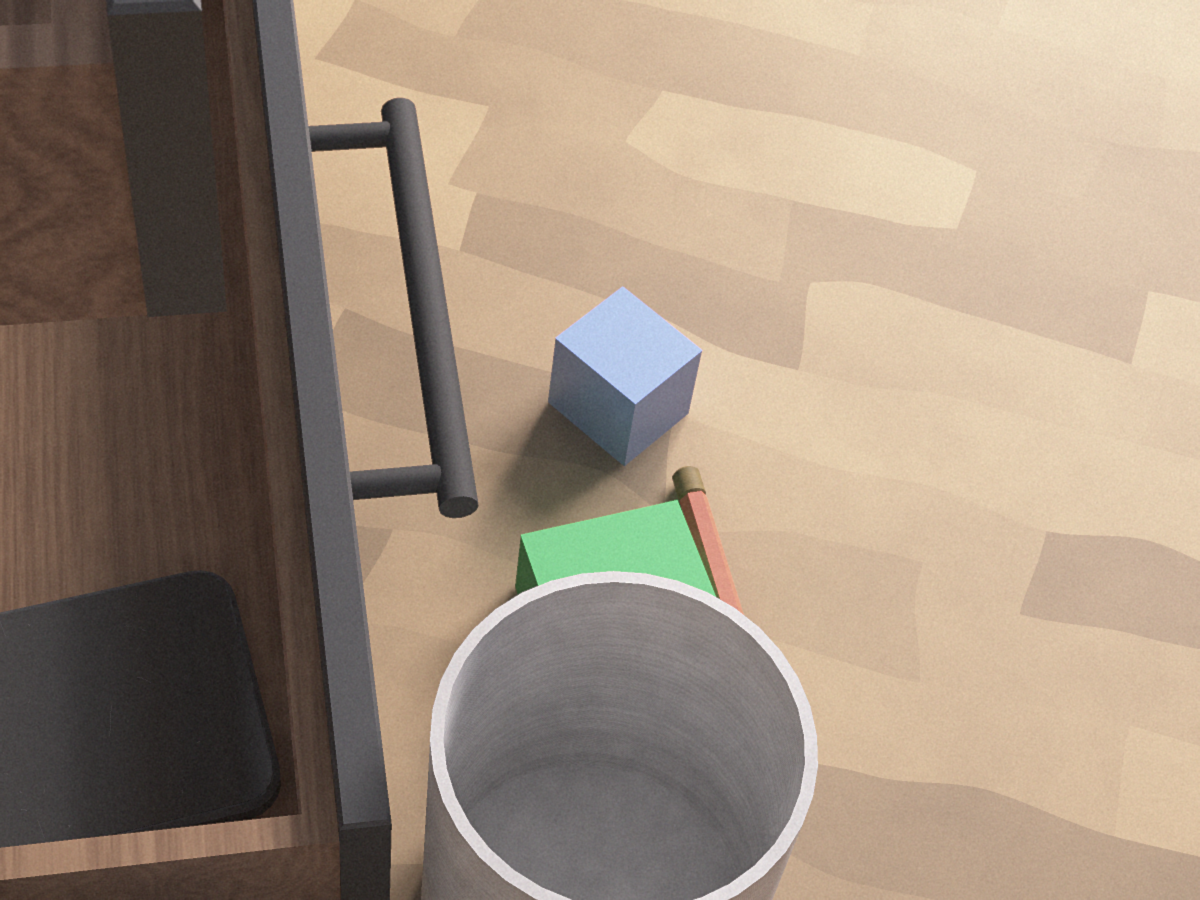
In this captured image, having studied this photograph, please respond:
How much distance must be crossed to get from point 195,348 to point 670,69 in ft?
0.70

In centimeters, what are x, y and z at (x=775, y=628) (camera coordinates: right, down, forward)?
(5.2, 5.2, 62.5)

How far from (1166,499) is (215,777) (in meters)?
0.31

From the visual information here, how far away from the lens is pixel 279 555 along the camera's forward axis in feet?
1.77

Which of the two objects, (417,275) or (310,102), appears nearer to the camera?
(417,275)

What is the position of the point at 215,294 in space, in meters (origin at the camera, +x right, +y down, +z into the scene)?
(-0.058, -0.024, 0.323)

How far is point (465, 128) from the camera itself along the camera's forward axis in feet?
2.38

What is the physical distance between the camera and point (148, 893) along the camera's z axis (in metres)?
0.50

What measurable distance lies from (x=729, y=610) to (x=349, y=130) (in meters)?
0.22

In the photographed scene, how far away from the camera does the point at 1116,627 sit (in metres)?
0.64

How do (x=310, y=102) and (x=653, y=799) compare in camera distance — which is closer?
(x=653, y=799)

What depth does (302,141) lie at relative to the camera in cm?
60.5

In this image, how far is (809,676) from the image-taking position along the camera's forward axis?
617 millimetres

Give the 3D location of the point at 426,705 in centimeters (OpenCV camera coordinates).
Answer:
(-4.9, 7.2, 60.0)

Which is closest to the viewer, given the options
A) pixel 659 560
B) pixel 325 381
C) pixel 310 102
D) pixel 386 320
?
pixel 325 381

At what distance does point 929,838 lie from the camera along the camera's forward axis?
1.939ft

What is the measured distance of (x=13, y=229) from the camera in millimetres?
307

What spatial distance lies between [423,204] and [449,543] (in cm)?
10.1

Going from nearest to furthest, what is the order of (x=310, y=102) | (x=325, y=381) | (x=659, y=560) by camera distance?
(x=325, y=381)
(x=659, y=560)
(x=310, y=102)

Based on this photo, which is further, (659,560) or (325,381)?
(659,560)

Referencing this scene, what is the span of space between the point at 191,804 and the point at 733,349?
23.6 centimetres

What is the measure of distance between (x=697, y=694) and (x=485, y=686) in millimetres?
57

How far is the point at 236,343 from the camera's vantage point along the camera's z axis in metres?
0.64
